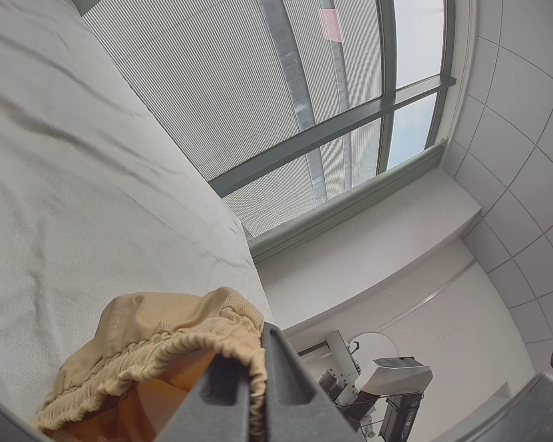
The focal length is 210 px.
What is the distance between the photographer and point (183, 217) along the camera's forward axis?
0.706 metres

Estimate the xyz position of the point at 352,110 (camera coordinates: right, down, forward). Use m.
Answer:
(0.640, -0.900, 1.553)

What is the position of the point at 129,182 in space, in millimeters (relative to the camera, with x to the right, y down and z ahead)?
(-384, -102, 458)

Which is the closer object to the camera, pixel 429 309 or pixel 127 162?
pixel 127 162

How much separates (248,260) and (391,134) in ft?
6.000

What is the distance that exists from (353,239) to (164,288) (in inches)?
85.14

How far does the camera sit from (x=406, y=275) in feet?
8.331

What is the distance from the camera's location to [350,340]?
2365mm

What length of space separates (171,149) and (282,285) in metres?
1.769

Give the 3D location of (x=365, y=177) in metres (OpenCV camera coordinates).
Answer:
(0.974, -0.471, 2.161)

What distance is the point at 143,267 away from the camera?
38.6cm

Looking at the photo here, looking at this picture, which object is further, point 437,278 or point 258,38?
point 437,278

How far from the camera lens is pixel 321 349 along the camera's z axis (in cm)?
238.6

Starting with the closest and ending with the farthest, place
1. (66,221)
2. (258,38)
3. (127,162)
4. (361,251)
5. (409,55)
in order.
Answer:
(66,221) < (127,162) < (258,38) < (409,55) < (361,251)

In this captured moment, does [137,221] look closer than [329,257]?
Yes

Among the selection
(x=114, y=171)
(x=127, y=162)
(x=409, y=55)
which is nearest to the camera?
(x=114, y=171)

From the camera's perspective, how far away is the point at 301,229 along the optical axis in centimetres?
211.7

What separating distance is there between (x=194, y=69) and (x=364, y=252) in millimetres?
2201

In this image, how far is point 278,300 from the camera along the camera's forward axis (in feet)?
7.020

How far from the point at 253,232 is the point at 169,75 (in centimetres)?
152.1

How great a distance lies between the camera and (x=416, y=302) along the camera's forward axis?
236.2 cm

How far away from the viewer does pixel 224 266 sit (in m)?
0.893

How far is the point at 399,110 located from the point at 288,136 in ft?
3.834
